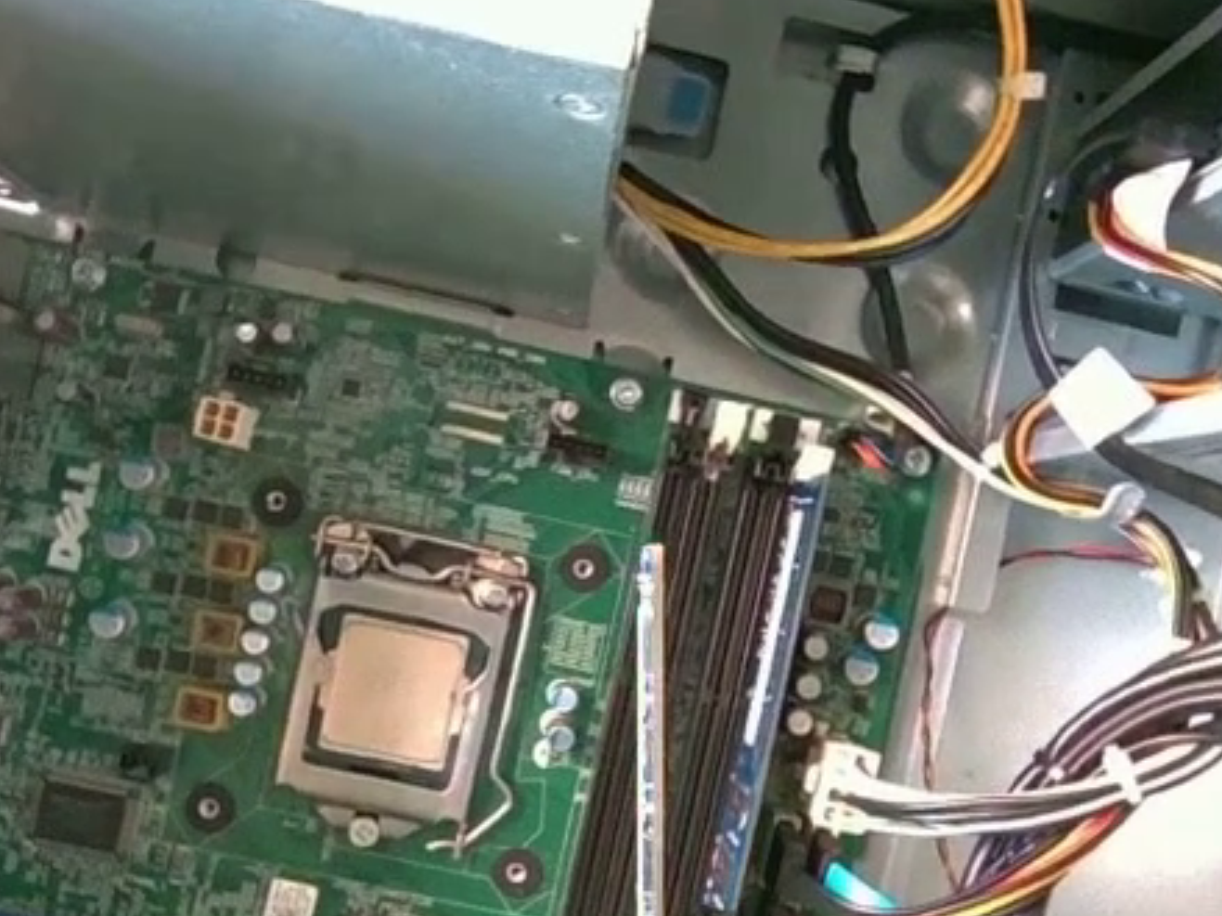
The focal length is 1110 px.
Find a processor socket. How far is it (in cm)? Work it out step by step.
Position in the image: (418, 619)
Opposite edges: (373, 814), (432, 539)
Size in pixels = sqrt((432 - 373)^2 + (814 - 539)^2) = 281 px
True size ≈ 6.6 cm
Depth = focal length * true size / size in pixels = 1110 * 6.6 / 281 = 26.1 cm
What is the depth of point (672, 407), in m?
0.27
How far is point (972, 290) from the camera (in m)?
0.28
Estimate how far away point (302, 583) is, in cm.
26.4
